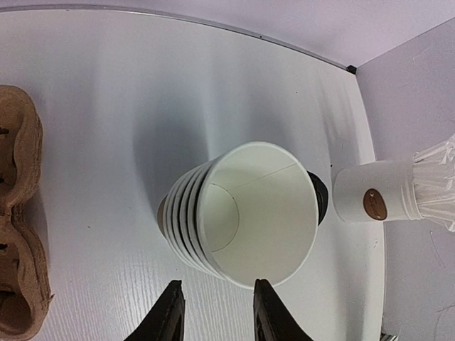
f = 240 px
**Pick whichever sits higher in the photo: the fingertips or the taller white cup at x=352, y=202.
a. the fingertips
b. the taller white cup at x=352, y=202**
b. the taller white cup at x=352, y=202

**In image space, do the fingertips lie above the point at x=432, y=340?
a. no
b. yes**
b. yes

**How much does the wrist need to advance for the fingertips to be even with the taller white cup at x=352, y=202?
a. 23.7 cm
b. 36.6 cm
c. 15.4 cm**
a. 23.7 cm

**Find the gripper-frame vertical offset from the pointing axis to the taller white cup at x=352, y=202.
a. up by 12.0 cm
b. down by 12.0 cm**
b. down by 12.0 cm

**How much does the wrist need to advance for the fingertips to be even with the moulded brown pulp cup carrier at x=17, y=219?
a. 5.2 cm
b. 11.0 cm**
a. 5.2 cm

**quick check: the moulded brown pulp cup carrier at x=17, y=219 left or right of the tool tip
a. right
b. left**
b. left

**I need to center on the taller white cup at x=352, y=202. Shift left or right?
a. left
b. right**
b. right

